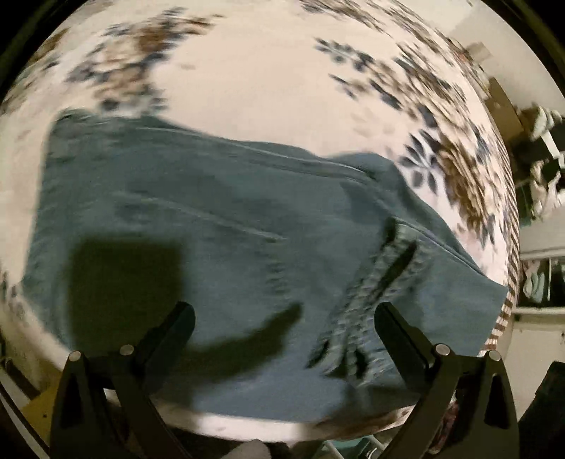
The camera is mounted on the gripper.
Q: From the camera, how far is the blue denim pants at column 219, row 230?
A: 15.3 cm.
Q: How long would a straight line from the blue denim pants at column 219, row 230 to the bunched hem at column 374, row 289 be?
A: 13.4 cm.
Q: Estimate the camera's range to the spot at column 124, row 187.
A: 13.5 cm.
Q: How far off is the bunched hem at column 374, row 289 from whoever took this picture?
A: 17.2 cm.
Q: What is the range offset of the spot at column 456, row 346 behind the spot at column 214, row 214?
A: 3.8 cm.
Q: Is the spot at column 359, row 220 more in the foreground than the spot at column 135, row 178? (yes/no)
A: No.
